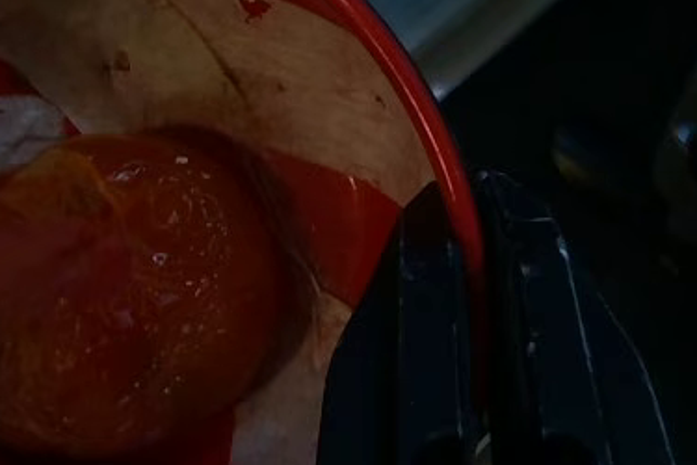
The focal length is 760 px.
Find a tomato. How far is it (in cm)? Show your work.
Position in the image: (106, 278)
Edges: (41, 156), (166, 437)
Span in pixels = sqrt((166 - 41)^2 + (437 - 156)^2) = 308 px
Actual span: about 5.5 cm
Depth = focal length * actual span / span in pixels = 760 * 5.5 / 308 = 13.6 cm
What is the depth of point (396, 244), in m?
0.08
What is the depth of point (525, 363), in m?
0.07
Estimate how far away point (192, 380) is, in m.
0.13
